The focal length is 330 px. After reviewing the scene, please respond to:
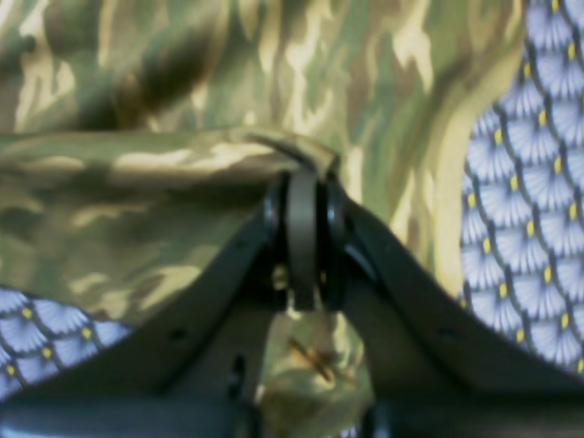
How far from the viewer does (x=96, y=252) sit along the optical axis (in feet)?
0.638

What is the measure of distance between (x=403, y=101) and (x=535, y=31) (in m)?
0.088

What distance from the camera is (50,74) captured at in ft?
0.676

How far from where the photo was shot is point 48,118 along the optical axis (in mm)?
205

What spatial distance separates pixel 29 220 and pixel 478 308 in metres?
0.263

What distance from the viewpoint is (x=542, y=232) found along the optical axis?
188 millimetres

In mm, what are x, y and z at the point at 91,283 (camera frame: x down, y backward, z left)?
(36, -197, 113)

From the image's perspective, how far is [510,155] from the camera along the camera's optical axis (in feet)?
0.614

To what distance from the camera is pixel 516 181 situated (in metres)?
0.188

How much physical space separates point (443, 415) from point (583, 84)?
23.4 centimetres

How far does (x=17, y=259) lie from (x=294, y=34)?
20.6cm

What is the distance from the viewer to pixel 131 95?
20.1 centimetres

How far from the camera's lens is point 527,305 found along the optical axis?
19.1 cm

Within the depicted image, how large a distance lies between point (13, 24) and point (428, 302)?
0.268m

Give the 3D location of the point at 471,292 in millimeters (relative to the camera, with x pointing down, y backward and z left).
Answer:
(45, -195, -109)

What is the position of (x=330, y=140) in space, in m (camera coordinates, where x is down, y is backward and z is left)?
(-0.045, -0.192, -0.022)

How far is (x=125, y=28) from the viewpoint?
0.200 meters

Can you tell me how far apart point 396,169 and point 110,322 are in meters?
0.189
